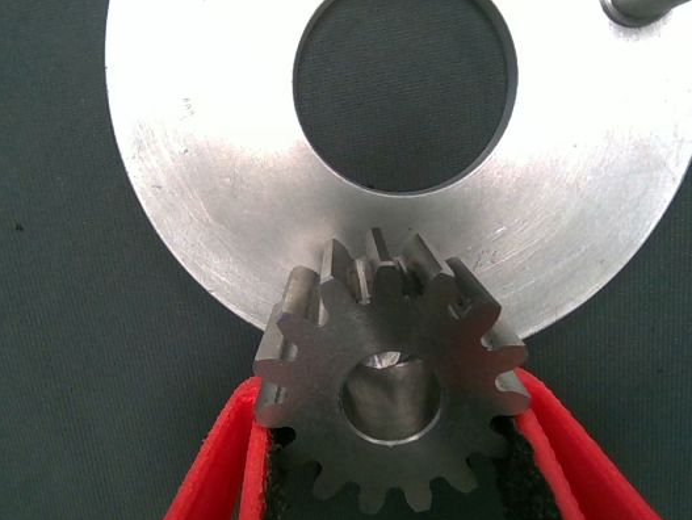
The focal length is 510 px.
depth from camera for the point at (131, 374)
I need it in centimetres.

14.1 cm

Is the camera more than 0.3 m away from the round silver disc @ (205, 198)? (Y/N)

N

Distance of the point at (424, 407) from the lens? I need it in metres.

0.078 m

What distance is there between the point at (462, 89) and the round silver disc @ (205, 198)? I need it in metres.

0.069 m

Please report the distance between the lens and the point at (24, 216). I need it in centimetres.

13.1 cm

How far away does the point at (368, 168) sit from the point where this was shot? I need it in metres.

0.128 m

